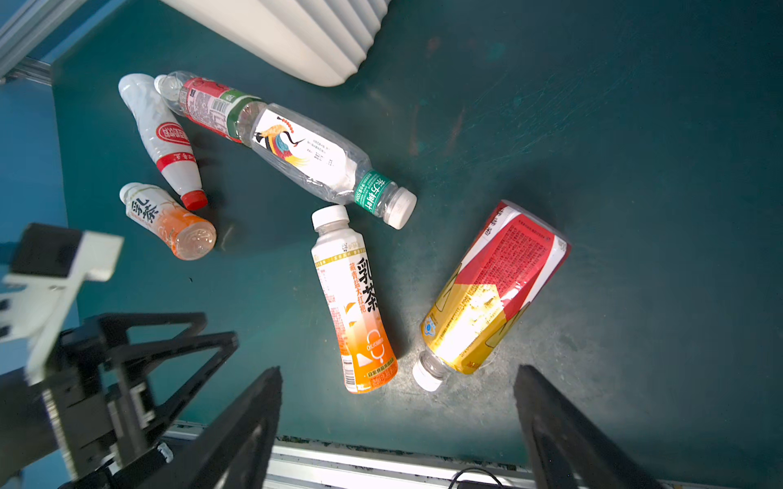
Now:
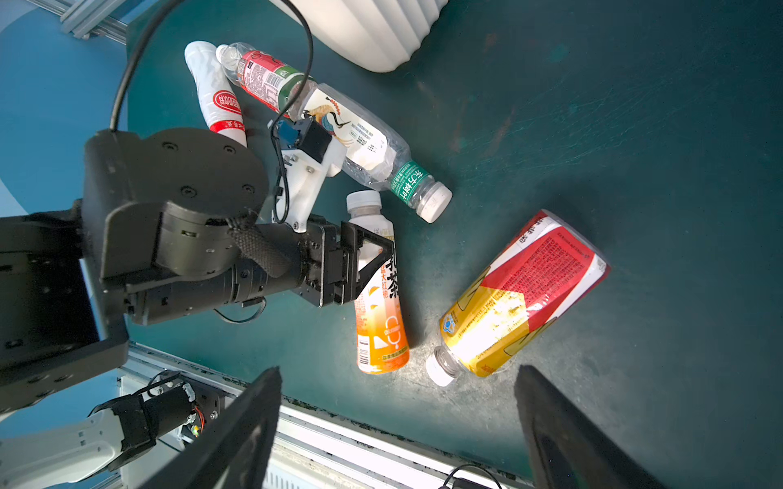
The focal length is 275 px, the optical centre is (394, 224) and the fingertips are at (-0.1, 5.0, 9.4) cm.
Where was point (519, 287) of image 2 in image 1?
[491, 278]
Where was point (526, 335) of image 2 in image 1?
[504, 324]
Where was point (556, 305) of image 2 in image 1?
[527, 290]
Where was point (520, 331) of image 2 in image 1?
[498, 322]
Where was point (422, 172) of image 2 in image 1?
[384, 180]
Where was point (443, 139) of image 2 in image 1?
[401, 145]
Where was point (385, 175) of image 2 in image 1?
[348, 187]
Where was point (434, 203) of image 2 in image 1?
[400, 209]
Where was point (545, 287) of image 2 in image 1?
[514, 275]
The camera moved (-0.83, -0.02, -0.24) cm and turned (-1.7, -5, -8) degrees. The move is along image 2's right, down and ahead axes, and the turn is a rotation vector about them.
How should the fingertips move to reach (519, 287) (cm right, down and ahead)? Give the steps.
Same point in image 1: (491, 278)
Lens distortion: small
Corrected for the turn = (491, 278) rotated by (1.7, 5, 8) degrees = (510, 286)
Disparity in x = 510 - 519 = -9 px, too small to triangulate
Depth by eye ~ 21.8 cm
Right of the camera ~ 9.9 cm
Down from the camera ~ 4.7 cm
From the fingertips = (right, down, depth) - fingertips = (9.9, 4.7, 21.8) - (-0.1, 5.0, 9.4) = (10.0, -0.3, 12.4) cm
Would closing now pinch that exact spot? no
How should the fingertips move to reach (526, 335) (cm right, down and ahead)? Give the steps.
Same point in image 1: (504, 324)
Lens distortion: small, but non-square pixels can throw off triangulation
Depth by eye ~ 22.4 cm
Right of the camera ~ 10.8 cm
Down from the camera ~ 8.5 cm
From the fingertips = (right, down, depth) - fingertips = (10.8, 8.5, 22.4) - (-0.1, 5.0, 9.4) = (10.9, 3.5, 13.0) cm
Would closing now pinch that exact spot? no
